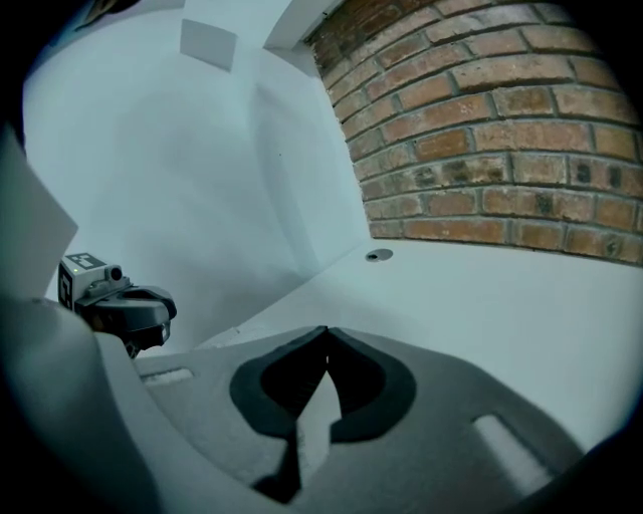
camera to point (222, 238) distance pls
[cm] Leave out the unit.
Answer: 38.2
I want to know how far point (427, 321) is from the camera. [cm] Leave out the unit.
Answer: 16.5
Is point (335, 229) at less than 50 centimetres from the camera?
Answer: Yes
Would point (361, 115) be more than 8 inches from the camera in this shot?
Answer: Yes
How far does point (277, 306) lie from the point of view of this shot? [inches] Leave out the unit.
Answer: 11.9
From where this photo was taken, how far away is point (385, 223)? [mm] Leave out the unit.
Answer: 410
